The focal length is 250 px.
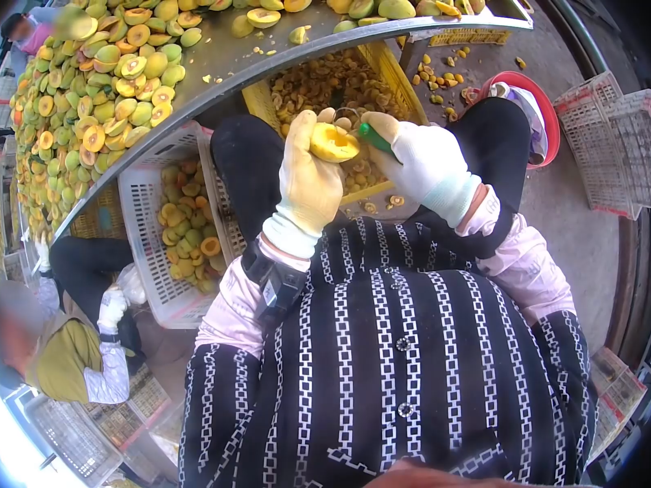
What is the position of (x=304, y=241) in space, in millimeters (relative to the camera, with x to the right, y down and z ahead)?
(-22, -3, 264)

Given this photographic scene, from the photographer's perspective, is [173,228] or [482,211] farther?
[173,228]

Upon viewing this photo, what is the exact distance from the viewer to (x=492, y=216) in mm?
206

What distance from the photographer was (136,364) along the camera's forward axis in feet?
2.004

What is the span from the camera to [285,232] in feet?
0.808

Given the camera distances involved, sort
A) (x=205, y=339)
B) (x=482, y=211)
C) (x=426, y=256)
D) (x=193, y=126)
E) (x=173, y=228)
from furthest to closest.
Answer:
(x=173, y=228), (x=193, y=126), (x=426, y=256), (x=205, y=339), (x=482, y=211)

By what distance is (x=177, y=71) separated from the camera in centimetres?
35.5

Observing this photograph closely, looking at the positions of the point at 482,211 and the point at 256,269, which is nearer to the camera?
the point at 482,211

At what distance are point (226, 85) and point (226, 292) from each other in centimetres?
32.0

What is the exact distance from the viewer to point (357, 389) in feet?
0.538

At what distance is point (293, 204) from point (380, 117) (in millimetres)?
127

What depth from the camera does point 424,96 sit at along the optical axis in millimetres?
677

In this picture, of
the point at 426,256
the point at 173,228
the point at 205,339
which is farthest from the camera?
the point at 173,228

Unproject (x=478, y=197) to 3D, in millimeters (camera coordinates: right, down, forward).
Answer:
(153, -45, 211)

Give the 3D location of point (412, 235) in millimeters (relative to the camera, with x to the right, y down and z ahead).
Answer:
(125, -13, 345)

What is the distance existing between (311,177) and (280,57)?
238mm

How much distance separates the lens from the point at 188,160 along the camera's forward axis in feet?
2.240

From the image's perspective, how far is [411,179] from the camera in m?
0.228

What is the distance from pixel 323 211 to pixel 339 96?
21.18 inches

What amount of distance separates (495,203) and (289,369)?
24.8 cm

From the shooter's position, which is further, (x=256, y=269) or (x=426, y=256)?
(x=426, y=256)

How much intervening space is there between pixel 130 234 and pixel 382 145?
29.16 inches

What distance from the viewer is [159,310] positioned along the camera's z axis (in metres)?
0.637
